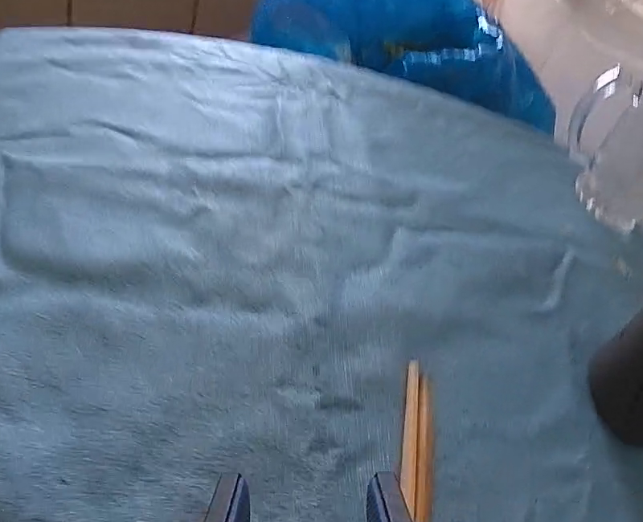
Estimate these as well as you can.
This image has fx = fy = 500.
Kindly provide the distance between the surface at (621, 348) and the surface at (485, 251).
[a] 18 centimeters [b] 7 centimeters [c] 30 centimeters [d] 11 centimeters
d
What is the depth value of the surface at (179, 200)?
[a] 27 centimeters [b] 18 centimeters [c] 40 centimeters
a
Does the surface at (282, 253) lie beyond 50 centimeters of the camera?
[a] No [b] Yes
a
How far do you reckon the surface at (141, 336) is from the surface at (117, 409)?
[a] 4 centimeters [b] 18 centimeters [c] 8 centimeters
a
